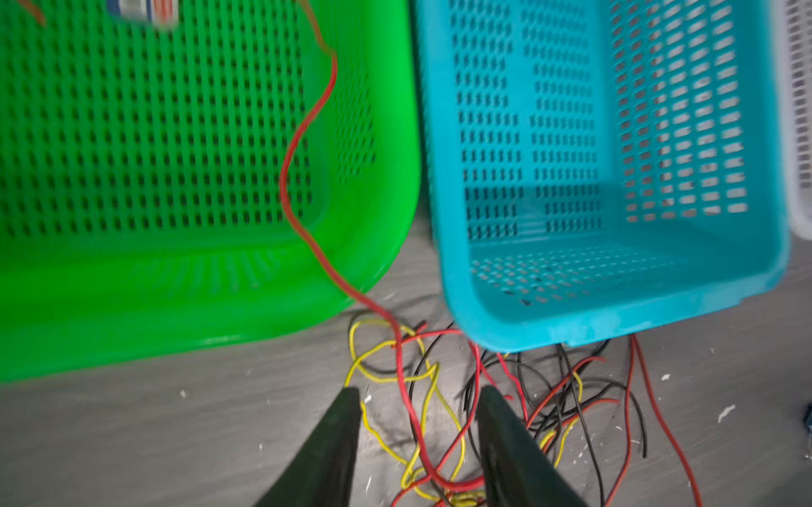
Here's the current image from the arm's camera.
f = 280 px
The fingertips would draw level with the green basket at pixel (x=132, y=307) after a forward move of 1.3 cm.
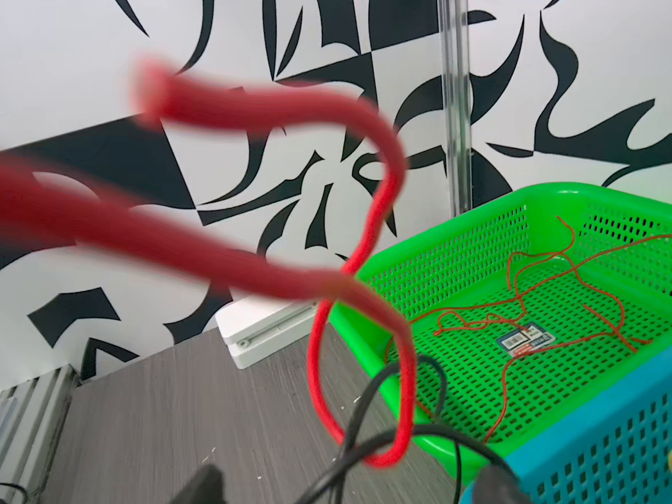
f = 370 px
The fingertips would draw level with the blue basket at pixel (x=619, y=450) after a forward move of 9.8 cm.
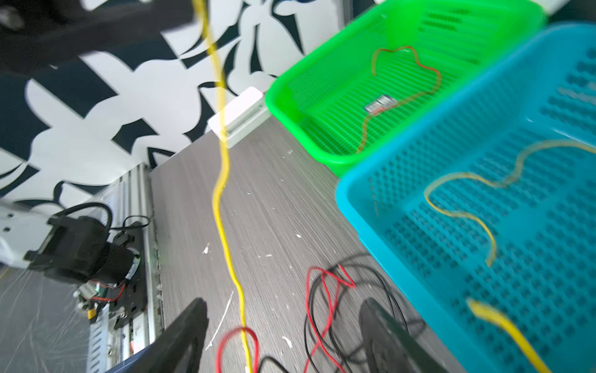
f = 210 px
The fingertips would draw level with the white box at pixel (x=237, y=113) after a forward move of 43.3 cm.
